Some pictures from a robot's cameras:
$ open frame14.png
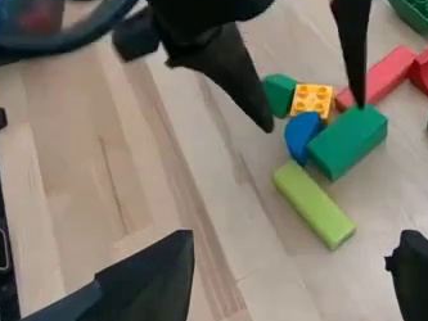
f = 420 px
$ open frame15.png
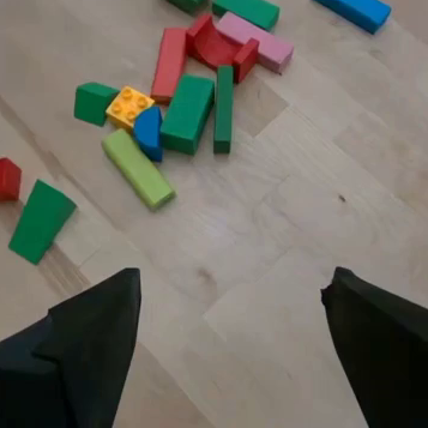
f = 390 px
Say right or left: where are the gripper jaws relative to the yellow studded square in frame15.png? right
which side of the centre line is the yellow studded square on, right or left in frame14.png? right
